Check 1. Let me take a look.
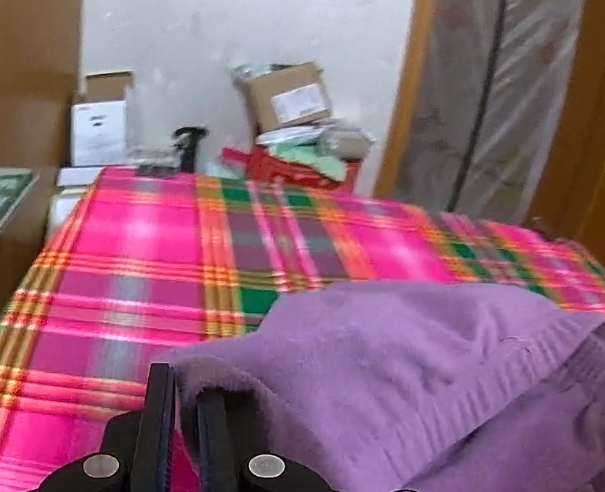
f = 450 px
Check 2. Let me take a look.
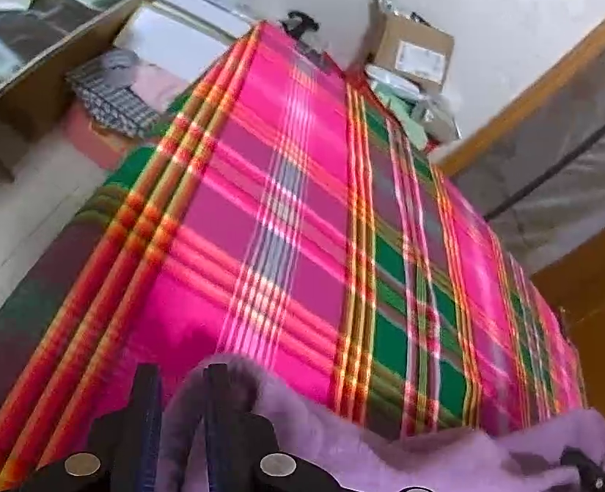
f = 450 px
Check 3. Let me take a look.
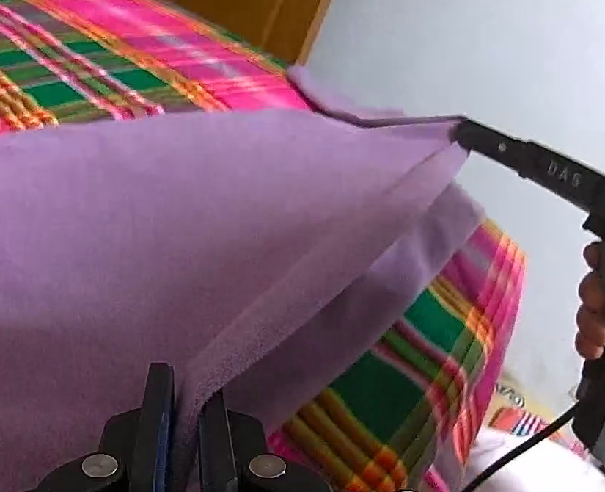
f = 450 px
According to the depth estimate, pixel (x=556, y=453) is 0.53 meters from the camera.
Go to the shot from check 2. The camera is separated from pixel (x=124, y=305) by 0.18 meters.
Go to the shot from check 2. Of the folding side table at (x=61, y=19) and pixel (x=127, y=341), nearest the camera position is pixel (x=127, y=341).
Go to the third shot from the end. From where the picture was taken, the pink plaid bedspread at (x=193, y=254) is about 0.39 meters away.
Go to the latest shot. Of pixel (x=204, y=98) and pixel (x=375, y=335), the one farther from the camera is pixel (x=204, y=98).
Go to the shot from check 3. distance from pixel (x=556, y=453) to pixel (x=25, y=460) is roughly 0.67 meters
